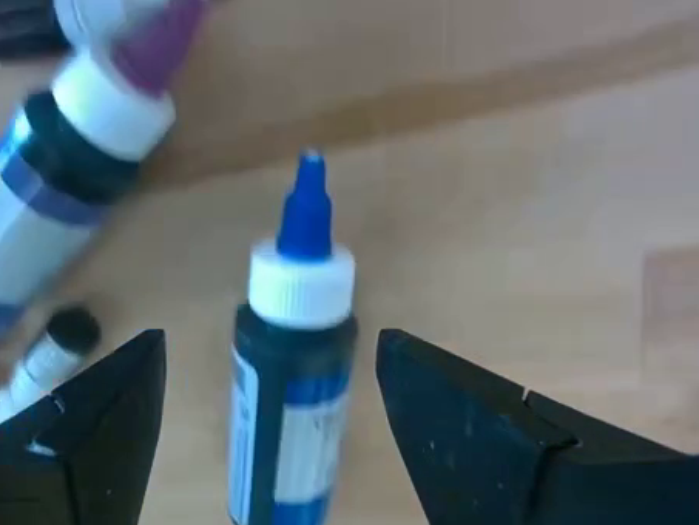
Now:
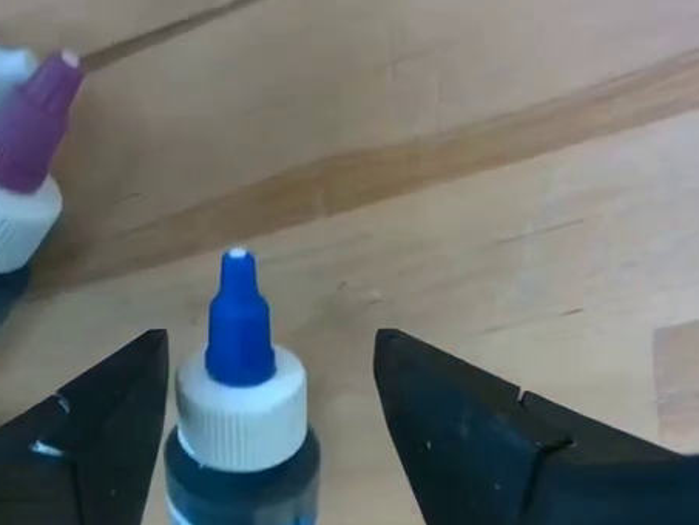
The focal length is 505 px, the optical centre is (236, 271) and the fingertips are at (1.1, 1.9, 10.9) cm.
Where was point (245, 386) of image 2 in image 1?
[306, 262]
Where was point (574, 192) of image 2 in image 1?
[587, 131]
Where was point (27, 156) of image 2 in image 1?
[156, 69]
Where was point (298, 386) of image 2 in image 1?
[348, 273]
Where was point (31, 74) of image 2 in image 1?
[170, 2]
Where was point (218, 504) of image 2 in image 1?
[275, 348]
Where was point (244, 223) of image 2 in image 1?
[314, 142]
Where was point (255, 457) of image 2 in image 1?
[307, 317]
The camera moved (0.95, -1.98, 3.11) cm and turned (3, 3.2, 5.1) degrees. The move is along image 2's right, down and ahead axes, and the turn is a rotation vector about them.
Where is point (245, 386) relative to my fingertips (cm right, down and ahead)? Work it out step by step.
In image 1: (306, 262)
Lens distortion: small
With the camera's turn undone = (306, 262) rotated by (-3, -3.2, -5.1) degrees = (278, 283)
Parallax in y = 283 - 386 = -103 px
Pixels from centre = 283 - 271 = 12 px
Depth = (focal length × move down - pixels from centre × move ahead) / parallax = (505 × (-1.98) - 12 × 3.11) / (-103) = (-999.9 - 37.32) / (-103) = -1037.22 / (-103) = 10.1 cm
Right of the camera = (x - centre x) × depth / focal length = (245 - 236) × 10.1 / 505 = 0.2 cm
Down from the camera = (y - centre y) × depth / focal length = (386 - 271) × 10.1 / 505 = 2.3 cm
Offset = (right, down, depth) - fingertips = (0.2, 2.3, 10.1) - (1.1, 1.9, 10.9) = (-0.9, 0.4, -0.8) cm
Between the fingers? yes
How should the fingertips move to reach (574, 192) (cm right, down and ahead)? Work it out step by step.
In image 1: (587, 131)
Lens distortion: small
With the camera's turn undone = (587, 131) rotated by (-3, -3.2, -5.1) degrees = (530, 136)
Parallax in y = 136 - 192 = -56 px
Pixels from centre = 136 - 271 = -135 px
Depth = (focal length × move down - pixels from centre × move ahead) / parallax = (505 × (-1.98) - (-135) × 3.11) / (-56) = (-999.9 - (-419.85)) / (-56) = -580.05 / (-56) = 10.4 cm
Right of the camera ≈ 7.1 cm
Down from the camera ≈ -1.7 cm
Offset = (right, down, depth) - fingertips = (7.1, -1.7, 10.4) - (1.1, 1.9, 10.9) = (6.0, -3.6, -0.5) cm
Between the fingers? no
